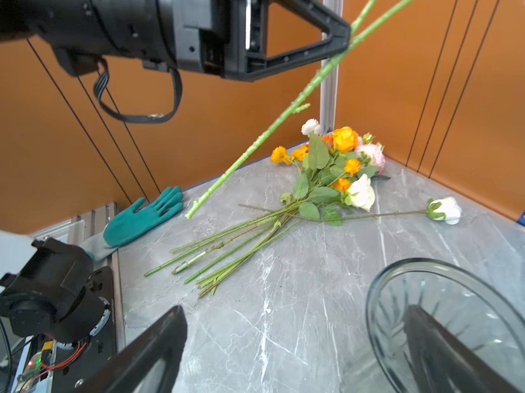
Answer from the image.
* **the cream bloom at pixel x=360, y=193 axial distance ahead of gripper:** 374 mm
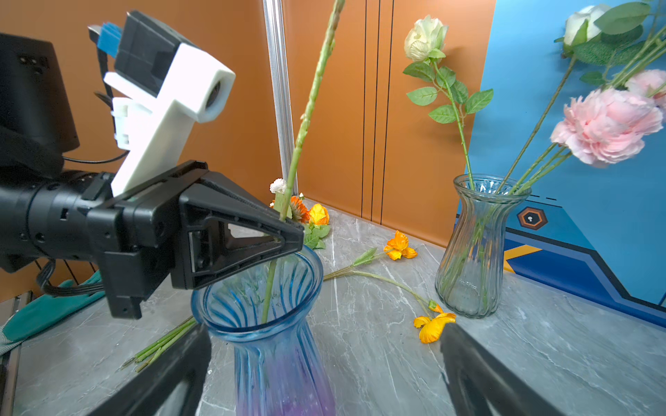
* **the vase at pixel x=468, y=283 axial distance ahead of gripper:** 236 mm
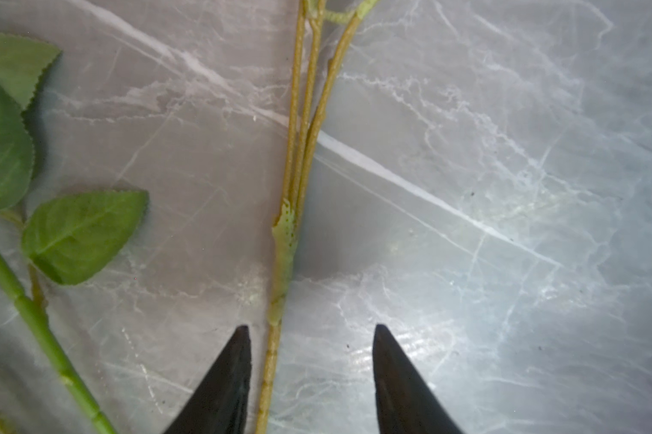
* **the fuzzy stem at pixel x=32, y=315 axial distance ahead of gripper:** 17 mm
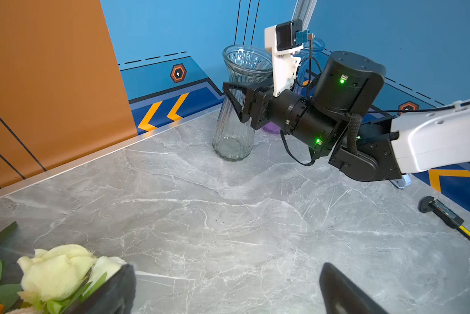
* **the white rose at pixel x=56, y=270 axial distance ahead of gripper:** 87 mm
